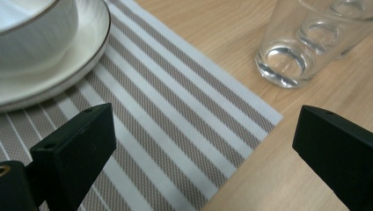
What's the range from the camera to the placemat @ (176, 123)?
about 17.3 centimetres
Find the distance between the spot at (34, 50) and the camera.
about 14.0 centimetres
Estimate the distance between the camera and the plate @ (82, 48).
about 20.5 centimetres
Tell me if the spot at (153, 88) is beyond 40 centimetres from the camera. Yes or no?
no
